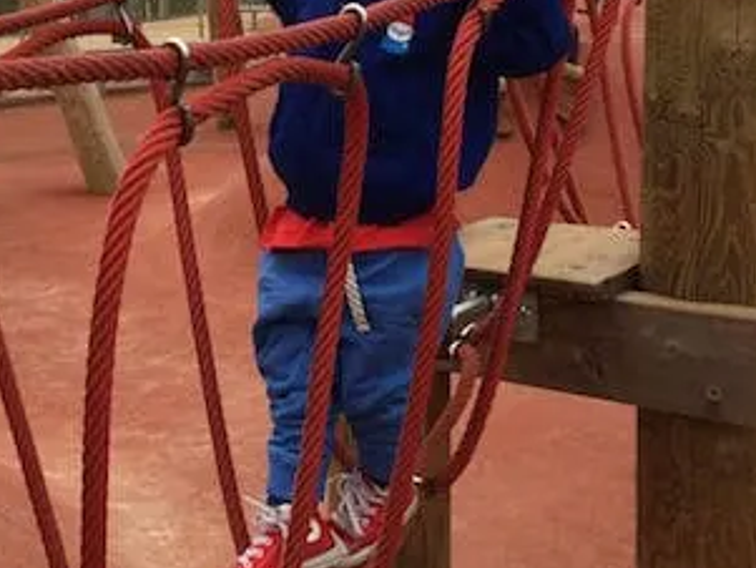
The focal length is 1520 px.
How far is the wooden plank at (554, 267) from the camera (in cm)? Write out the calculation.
Edges: (463, 250), (640, 262)
Real size ≈ 29.1 cm
Size in pixels = √((640 − 463)² + (262 − 250)²) = 177 px
Depth = focal length × real size / size in pixels = 1520 × 29.1 / 177 = 249.9 cm
